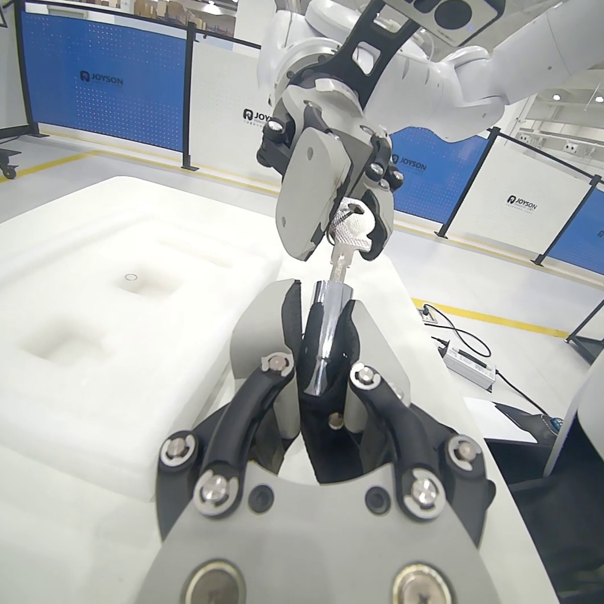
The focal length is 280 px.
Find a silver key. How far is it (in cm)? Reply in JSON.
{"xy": [351, 225], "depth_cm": 13.4}
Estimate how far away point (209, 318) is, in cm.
25.4
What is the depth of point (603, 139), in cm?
353.6
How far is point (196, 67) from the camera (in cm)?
230.9
